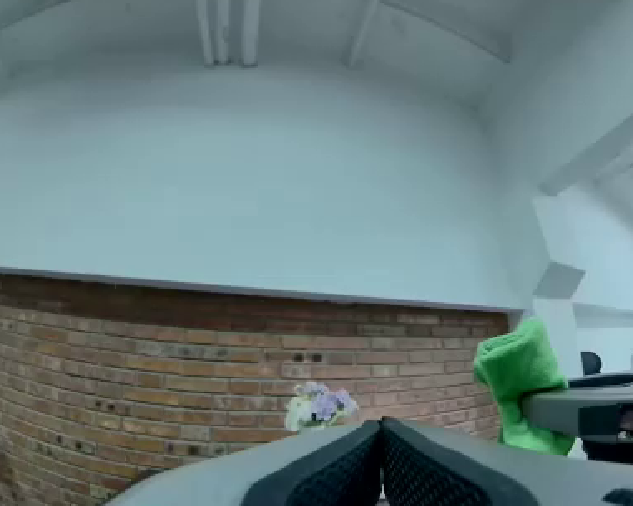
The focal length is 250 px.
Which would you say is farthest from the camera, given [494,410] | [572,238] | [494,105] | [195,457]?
[494,105]

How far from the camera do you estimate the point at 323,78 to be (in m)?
1.456

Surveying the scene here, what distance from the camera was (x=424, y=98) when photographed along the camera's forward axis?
1.575 meters

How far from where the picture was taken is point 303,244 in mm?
954

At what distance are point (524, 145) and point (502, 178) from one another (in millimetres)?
262

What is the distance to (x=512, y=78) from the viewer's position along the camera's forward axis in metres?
1.305

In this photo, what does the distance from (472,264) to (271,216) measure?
0.914 metres

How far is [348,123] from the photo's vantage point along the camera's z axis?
1.295m

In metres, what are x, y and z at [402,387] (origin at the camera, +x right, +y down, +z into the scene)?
(0.340, 0.549, 0.885)

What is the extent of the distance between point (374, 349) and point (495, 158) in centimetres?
152.5

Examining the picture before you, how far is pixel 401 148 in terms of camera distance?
127.7 centimetres

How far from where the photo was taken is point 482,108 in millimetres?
1604

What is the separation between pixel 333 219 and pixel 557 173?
126.2 centimetres

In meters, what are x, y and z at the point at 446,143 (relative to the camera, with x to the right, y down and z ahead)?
(0.761, -0.707, 1.385)

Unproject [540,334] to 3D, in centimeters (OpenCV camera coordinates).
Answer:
(15.8, 5.4, 12.7)

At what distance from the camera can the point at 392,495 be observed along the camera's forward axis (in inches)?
2.82

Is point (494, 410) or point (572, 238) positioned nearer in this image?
point (494, 410)

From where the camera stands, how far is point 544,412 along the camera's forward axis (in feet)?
0.354

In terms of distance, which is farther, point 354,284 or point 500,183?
point 500,183

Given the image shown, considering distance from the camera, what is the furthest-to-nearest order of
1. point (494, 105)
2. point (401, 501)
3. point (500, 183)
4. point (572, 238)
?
point (494, 105)
point (500, 183)
point (572, 238)
point (401, 501)

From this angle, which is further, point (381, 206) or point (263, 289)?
point (381, 206)

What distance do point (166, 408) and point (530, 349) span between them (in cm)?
106.7

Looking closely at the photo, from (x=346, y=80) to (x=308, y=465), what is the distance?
6.093ft
